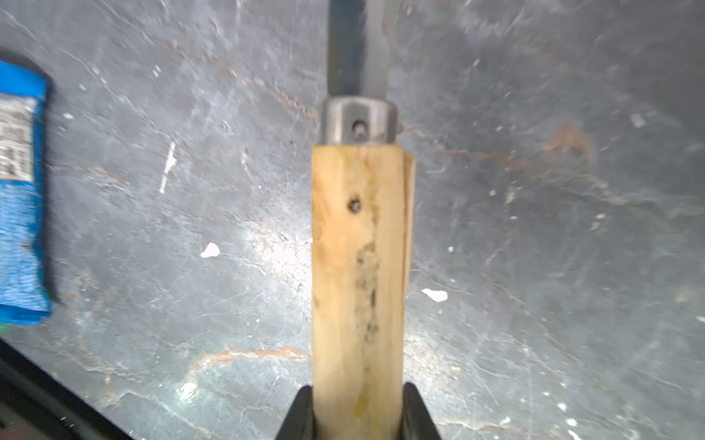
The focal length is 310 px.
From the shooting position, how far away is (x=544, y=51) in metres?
0.124

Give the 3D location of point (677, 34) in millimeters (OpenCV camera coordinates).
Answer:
(121, -65, 115)

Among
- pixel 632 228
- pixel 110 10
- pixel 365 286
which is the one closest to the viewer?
pixel 365 286

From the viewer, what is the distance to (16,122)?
0.514ft

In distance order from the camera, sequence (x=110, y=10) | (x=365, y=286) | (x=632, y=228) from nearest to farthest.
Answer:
1. (x=365, y=286)
2. (x=632, y=228)
3. (x=110, y=10)

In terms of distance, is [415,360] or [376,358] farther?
[415,360]

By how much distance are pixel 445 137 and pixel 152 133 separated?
0.142 m

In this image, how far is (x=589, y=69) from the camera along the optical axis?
0.122 metres

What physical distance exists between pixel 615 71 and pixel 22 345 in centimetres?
34.7

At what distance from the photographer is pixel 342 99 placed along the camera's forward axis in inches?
2.46

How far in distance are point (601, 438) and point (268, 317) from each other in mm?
174

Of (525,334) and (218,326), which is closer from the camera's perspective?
(525,334)

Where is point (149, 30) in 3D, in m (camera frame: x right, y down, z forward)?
(-0.095, -0.083, 0.149)

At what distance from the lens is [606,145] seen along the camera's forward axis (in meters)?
0.126

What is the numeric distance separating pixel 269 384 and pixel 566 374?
0.497ft

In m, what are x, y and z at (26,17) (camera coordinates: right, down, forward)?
(-0.162, -0.094, 0.159)

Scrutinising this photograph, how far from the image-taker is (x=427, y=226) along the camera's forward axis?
0.144 meters

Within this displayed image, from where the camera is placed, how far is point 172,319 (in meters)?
0.178

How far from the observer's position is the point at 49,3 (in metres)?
0.156

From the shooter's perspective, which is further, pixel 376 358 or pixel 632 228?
pixel 632 228

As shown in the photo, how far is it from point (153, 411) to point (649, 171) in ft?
0.927

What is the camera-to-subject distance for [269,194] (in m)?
0.153

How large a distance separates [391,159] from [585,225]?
11.6cm
